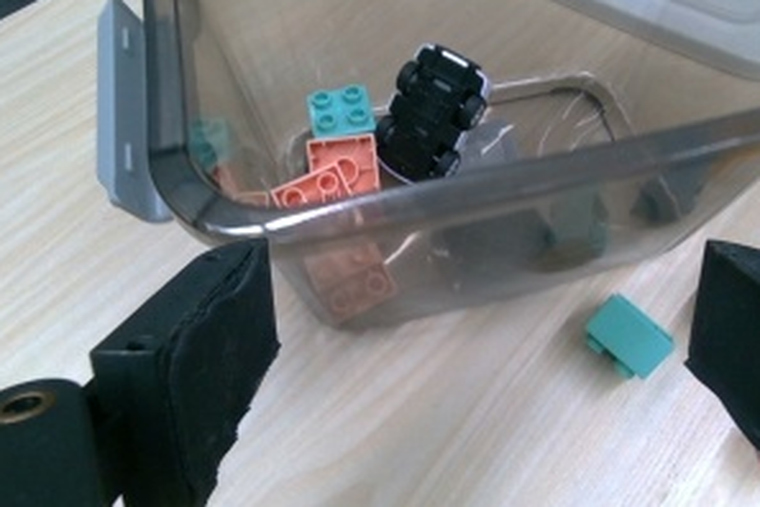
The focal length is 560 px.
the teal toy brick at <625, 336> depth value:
22.9 cm
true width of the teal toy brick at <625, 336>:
2.1 cm
